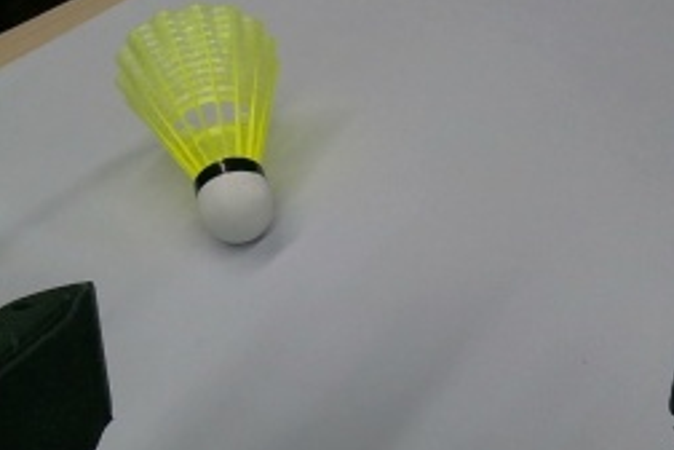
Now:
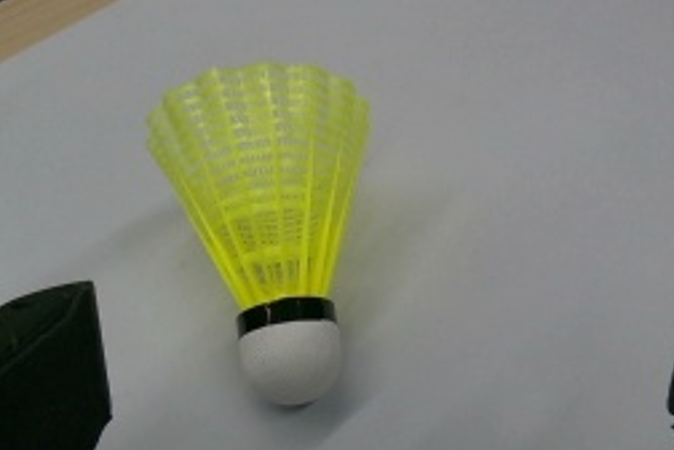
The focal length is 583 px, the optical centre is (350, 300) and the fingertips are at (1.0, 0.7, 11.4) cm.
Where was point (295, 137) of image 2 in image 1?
[224, 53]
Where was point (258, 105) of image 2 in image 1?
[196, 33]
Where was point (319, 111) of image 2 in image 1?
[238, 37]
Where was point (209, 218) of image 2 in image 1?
[168, 117]
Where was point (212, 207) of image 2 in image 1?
[169, 108]
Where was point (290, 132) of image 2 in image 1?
[220, 49]
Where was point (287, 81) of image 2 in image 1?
[214, 17]
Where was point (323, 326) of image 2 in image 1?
[255, 178]
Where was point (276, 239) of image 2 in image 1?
[217, 122]
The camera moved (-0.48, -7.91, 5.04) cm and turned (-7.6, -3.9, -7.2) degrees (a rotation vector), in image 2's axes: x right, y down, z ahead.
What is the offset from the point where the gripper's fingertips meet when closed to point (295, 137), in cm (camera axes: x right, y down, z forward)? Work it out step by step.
In image 1: (224, 53)
Lens distortion: small
With the camera's turn undone = (224, 53) rotated by (7.6, 3.9, 7.2) degrees = (296, -53)
Disparity in y = -53 - 137 = -190 px
Pixels from centre = -53 - 300 = -353 px
Depth = (focal length * move down - pixels from centre * move ahead) / disparity = (583 * (-7.91) - (-353) * 5.04) / (-190) = (-4611.53 - (-1779.12)) / (-190) = -2832.41 / (-190) = 14.9 cm
Right of the camera = (x - centre x) * depth / focal length = (295 - 350) * 14.9 / 583 = -1.4 cm
Down from the camera = (y - centre y) * depth / focal length = (137 - 300) * 14.9 / 583 = -4.2 cm
Offset = (right, down, depth) - fingertips = (-1.4, -4.2, 14.9) - (1.0, 0.7, 11.4) = (-2.4, -4.9, 3.5) cm
Between the fingers? no
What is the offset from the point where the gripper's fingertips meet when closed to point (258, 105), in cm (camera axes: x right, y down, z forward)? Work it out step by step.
In image 1: (196, 33)
Lens distortion: small
With the camera's turn undone = (196, 33) rotated by (7.6, 3.9, 7.2) degrees = (269, -79)
Disparity in y = -79 - 105 = -184 px
Pixels from centre = -79 - 300 = -379 px
Depth = (focal length * move down - pixels from centre * move ahead) / disparity = (583 * (-7.91) - (-379) * 5.04) / (-184) = (-4611.53 - (-1910.16)) / (-184) = -2701.37 / (-184) = 14.7 cm
Right of the camera = (x - centre x) * depth / focal length = (258 - 350) * 14.7 / 583 = -2.3 cm
Down from the camera = (y - centre y) * depth / focal length = (105 - 300) * 14.7 / 583 = -4.9 cm
Offset = (right, down, depth) - fingertips = (-2.3, -4.9, 14.7) - (1.0, 0.7, 11.4) = (-3.3, -5.6, 3.3) cm
Between the fingers? no
